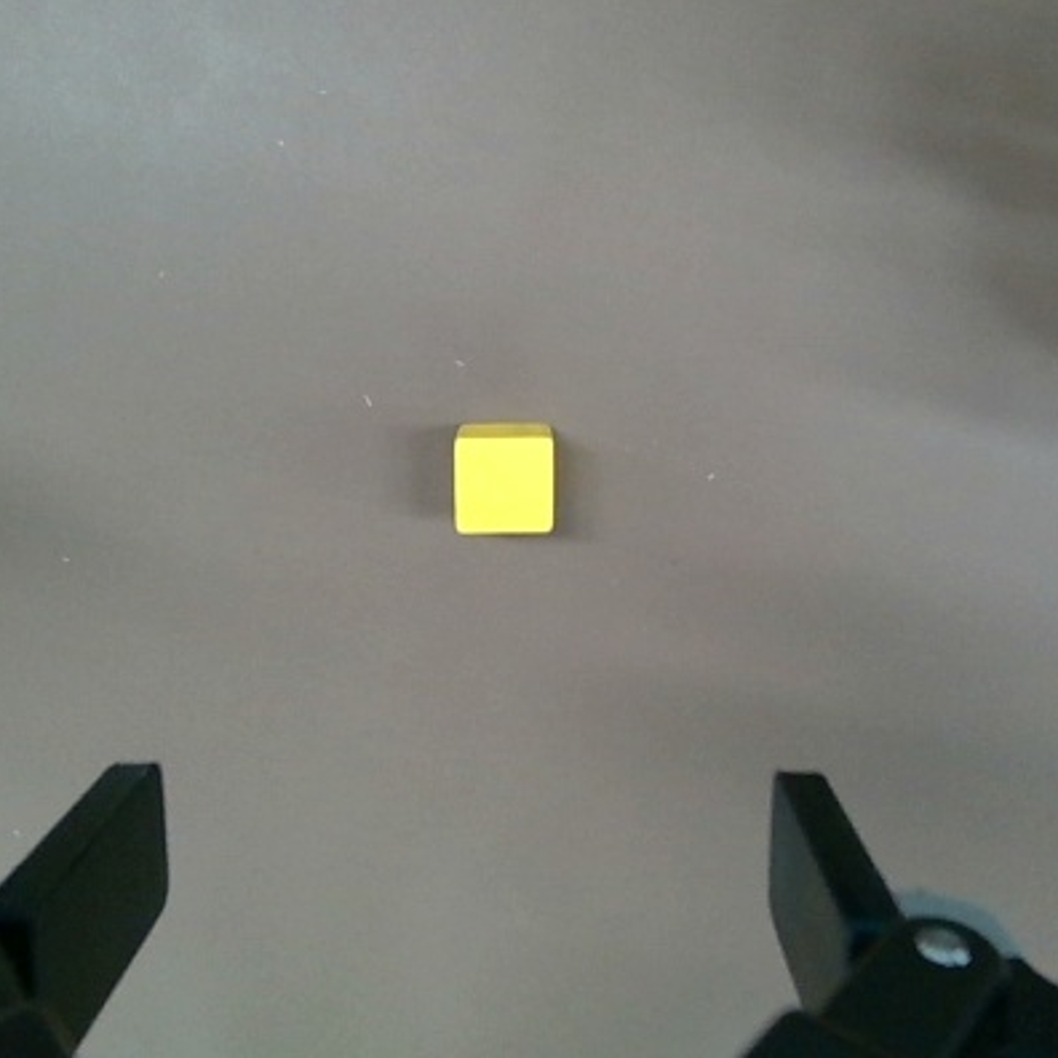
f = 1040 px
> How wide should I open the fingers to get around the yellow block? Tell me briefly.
The width of the yellow block is 5.2cm.
